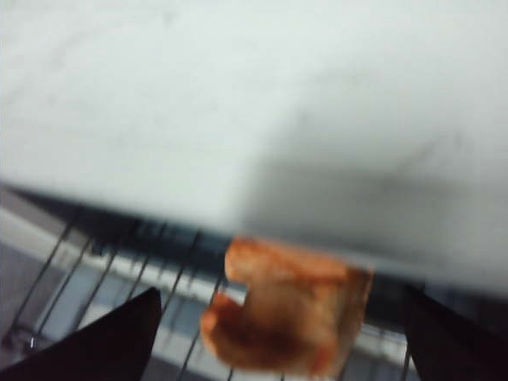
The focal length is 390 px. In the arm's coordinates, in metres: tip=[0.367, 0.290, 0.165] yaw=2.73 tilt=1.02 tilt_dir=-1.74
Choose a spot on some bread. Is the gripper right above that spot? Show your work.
Bread: pixel (295, 326)
Going straight down, the gripper lands at: (283, 299)
Gap right in the picture ≈ 0.001 m
Gap up in the picture ≈ -0.005 m
Picture right, in the arm's axes = (cos(yaw), sin(yaw)) = (cos(2.73), sin(2.73)) = (-0.916, 0.400)
Picture up, in the arm's axes = (-sin(yaw), cos(yaw)) = (-0.400, -0.916)
Move = gap right × picture right + gap up × picture up = 0.001 × (-0.916, 0.400) + (-0.005) × (-0.400, -0.916) = (0.001, 0.005) m
New position = tip + move = (0.367, 0.290) + (0.001, 0.005) = (0.368, 0.295) m
Length of the move = √(0.001² + 0.005²) = 0.005 m
Lined up (within 0.02 m)? 0.005 < 0.02, so yes
